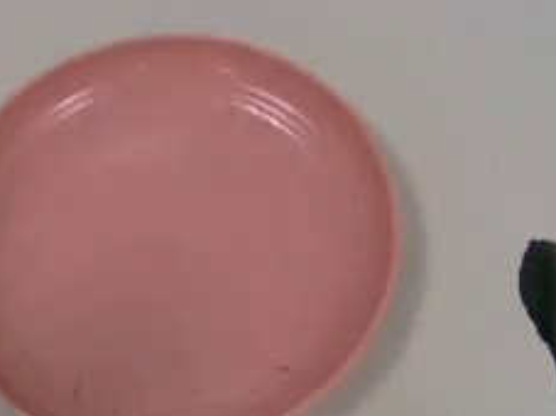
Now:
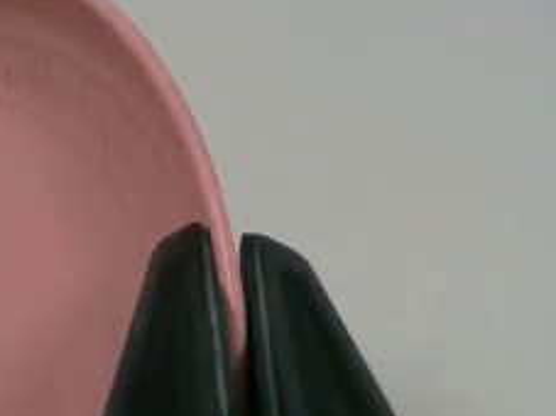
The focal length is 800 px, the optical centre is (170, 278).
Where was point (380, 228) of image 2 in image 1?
[536, 163]
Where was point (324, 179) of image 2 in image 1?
[466, 88]
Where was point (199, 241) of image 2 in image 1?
on the gripper
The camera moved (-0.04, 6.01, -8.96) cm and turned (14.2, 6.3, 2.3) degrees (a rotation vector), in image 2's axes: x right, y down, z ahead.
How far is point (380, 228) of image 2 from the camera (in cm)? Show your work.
Match in image 1: (536, 163)
Lens distortion: small
Without the rotation = (536, 163) rotated by (-14.2, -6.3, -2.3) degrees = (431, 351)
Parallax in y = 351 - 228 = 123 px
Pixels from centre = 351 - 278 = 73 px
Depth = (focal length · move down - pixels from centre · move ahead) / parallax = (800 · 6.01 - 73 · (-8.96)) / 123 = (4808 - (-654.08)) / 123 = 5462.08 / 123 = 44.4 cm
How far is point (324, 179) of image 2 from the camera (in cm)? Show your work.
Match in image 1: (466, 88)
Lens distortion: small
Without the rotation = (466, 88) rotated by (-14.2, -6.3, -2.3) degrees = (359, 283)
Parallax in y = 283 - 179 = 104 px
Pixels from centre = 283 - 278 = 5 px
Depth = (focal length · move down - pixels from centre · move ahead) / parallax = (800 · 6.01 - 5 · (-8.96)) / 104 = (4808 - (-44.8)) / 104 = 4852.8 / 104 = 46.7 cm
